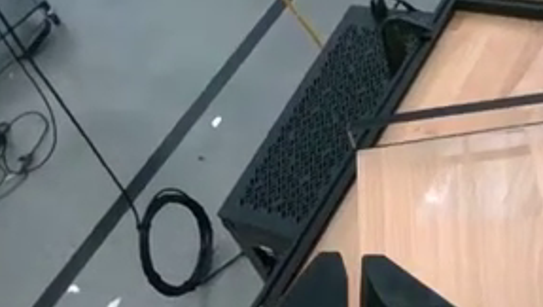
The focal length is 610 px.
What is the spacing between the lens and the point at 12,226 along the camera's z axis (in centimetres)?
214.2

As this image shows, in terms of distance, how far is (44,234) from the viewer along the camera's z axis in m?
2.06

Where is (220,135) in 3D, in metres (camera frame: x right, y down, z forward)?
(-0.170, -0.059, 2.100)

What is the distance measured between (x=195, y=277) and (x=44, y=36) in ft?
5.40

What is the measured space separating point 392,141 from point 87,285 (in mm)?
1518

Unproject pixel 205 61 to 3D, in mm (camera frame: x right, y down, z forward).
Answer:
(-251, -350, 2389)

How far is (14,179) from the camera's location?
7.537 ft

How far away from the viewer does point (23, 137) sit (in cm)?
244.2

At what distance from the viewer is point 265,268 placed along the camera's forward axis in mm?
1247

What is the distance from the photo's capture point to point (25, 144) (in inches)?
94.92

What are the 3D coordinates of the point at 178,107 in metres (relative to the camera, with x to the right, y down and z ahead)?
(-0.335, -0.167, 2.268)

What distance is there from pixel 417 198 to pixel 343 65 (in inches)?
31.44

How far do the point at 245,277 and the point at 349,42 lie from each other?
2.388 feet

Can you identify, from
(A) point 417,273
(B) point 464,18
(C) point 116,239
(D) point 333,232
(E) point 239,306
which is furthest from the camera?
(C) point 116,239

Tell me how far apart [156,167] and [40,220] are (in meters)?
0.43

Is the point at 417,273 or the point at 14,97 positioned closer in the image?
the point at 417,273

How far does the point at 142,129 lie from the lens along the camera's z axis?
224.6 centimetres

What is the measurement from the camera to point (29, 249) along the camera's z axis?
80.32 inches

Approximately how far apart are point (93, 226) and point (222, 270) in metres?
0.53

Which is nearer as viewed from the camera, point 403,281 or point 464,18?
point 403,281

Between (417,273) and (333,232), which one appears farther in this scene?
(333,232)

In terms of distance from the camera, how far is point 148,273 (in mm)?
1553

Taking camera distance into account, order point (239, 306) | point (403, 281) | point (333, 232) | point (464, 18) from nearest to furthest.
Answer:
1. point (403, 281)
2. point (333, 232)
3. point (464, 18)
4. point (239, 306)
